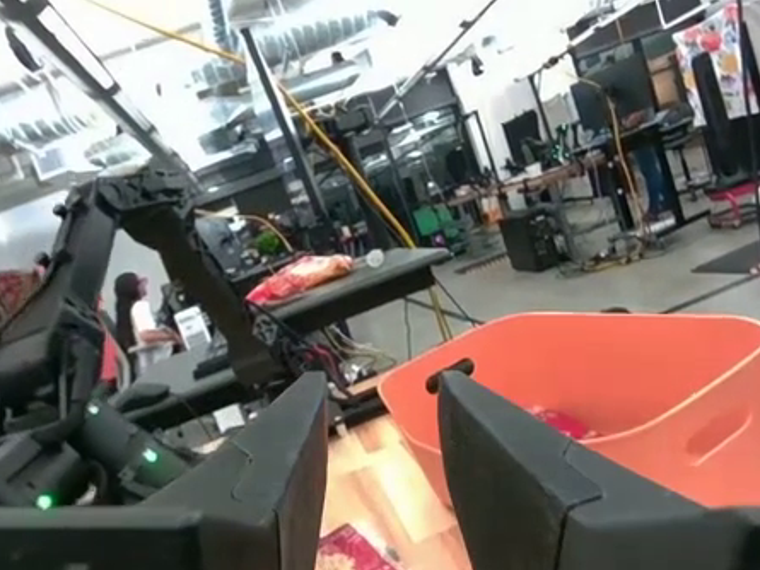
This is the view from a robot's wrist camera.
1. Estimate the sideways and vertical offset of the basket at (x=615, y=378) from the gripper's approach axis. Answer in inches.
Move the gripper 9.1 in right and 6.9 in down.
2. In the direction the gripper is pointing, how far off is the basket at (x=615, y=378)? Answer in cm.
It's 32.3 cm.
